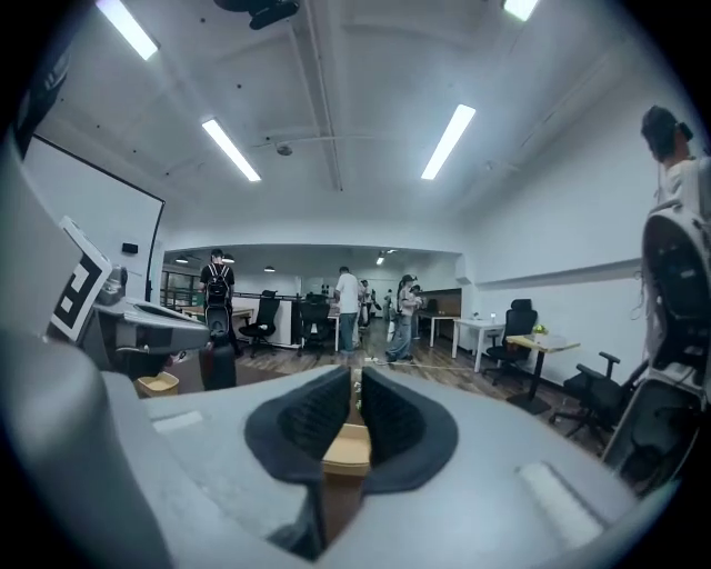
Could you check if pixel 222,388 is closer to the camera than 0.9 feet?
[A] Yes
[B] No
=> [B] No
Distance from camera: which is greater, pixel 442,360 or pixel 221,339?
[A] pixel 221,339
[B] pixel 442,360
=> [B] pixel 442,360
delta depth pixel 278,189 vs pixel 281,365?
[A] 2 feet
[B] 3 feet
=> [B] 3 feet
What's the depth of pixel 488,281 in this frame?
[A] 22 feet
[B] 9 feet
[C] 36 feet
[D] 14 feet
=> [B] 9 feet
How far apart, point to point, are pixel 222,388 and pixel 281,365?
[A] 22 feet
[B] 7 feet
[C] 12 feet
=> [B] 7 feet
I want to know how far pixel 442,360 is from pixel 278,189.
[A] 16 feet
[B] 60 feet
[C] 31 feet
[D] 8 feet
=> [A] 16 feet
